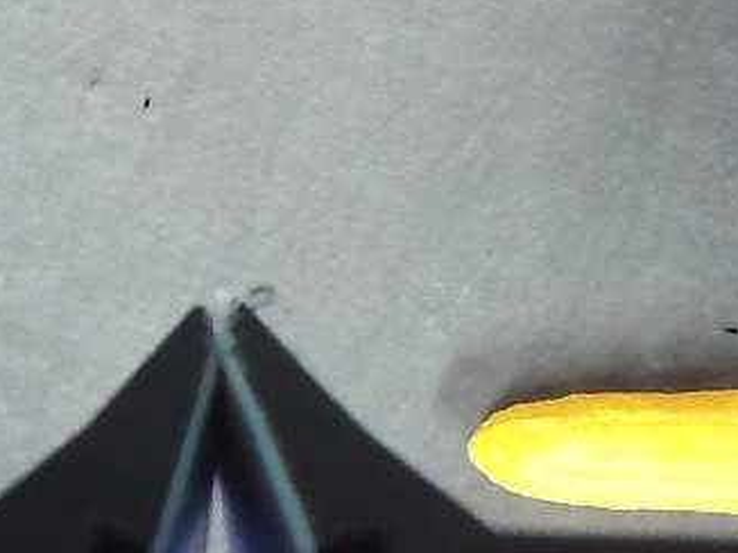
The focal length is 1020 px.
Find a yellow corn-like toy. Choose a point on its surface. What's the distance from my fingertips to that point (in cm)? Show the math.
Where the fingertips would meet: at (222, 329), depth ≈ 13.4 cm
Yellow corn-like toy: at (664, 454), depth ≈ 35.7 cm
Forward = object depth - fingertip depth = 35.7 - 13.4 = 22.3 cm
Right of the fingertips ≈ 15.3 cm
Down from the fingertips ≈ 8.6 cm
Distance = √(forward² + right² + down²) = √(22.3² + 15.3² + 8.6²) = 28.4 cm
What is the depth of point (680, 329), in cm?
40.3
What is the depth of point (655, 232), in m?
0.409
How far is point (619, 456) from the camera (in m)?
0.359
